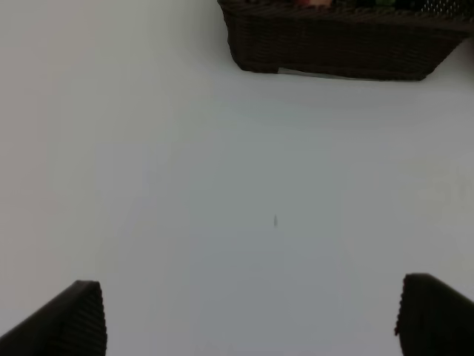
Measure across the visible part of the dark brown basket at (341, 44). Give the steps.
Real span ≈ 24.4 cm
Edge pixels: (227, 40), (464, 40)
Apparent span = 464 - 227 = 237 px
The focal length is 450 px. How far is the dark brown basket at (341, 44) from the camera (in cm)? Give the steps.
Depth = focal length · real span / apparent span = 450 · 24.4 / 237 = 46.3 cm
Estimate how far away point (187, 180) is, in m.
0.44
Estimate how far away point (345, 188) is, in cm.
44.5
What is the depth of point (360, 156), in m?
0.47
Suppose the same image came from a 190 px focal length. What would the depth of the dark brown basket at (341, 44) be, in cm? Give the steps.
Depth = focal length · real span / apparent span = 190 · 24.4 / 237 = 19.6 cm
